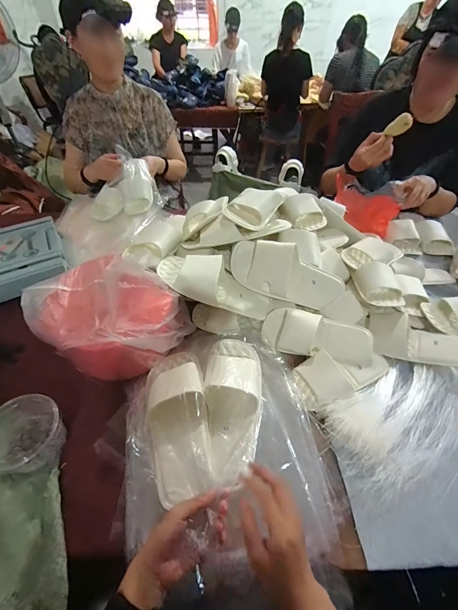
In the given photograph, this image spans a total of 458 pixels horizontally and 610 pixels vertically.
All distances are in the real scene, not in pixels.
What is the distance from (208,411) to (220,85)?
104.95 inches

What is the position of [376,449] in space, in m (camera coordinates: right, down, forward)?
(0.247, 0.242, 0.466)

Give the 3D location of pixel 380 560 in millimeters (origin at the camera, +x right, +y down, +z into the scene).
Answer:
(212, 359, 390)

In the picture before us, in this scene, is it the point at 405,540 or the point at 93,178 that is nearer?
the point at 405,540

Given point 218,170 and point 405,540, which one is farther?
point 218,170

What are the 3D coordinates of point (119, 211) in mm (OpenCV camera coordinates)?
(-361, -310, 921)

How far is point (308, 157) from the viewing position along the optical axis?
240.4 cm

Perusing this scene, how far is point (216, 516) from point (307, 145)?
267.4 cm

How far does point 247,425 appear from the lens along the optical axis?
0.488m

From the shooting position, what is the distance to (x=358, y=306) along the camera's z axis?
628 millimetres

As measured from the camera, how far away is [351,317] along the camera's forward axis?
62.3 centimetres

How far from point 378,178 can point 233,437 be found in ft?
3.181

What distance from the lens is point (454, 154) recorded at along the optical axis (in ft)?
3.023

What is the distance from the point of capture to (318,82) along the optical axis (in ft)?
7.011

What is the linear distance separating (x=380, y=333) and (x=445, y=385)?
14.7 centimetres

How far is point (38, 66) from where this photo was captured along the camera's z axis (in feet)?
6.576

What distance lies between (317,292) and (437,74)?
2.314ft

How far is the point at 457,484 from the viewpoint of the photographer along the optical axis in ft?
1.436

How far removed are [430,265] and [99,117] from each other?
48.42 inches

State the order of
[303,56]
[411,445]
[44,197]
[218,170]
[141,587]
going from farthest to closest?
1. [303,56]
2. [44,197]
3. [218,170]
4. [411,445]
5. [141,587]

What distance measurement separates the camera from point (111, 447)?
0.498 meters

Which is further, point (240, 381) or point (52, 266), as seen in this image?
point (52, 266)

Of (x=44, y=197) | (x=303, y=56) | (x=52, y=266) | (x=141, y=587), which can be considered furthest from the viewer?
(x=303, y=56)
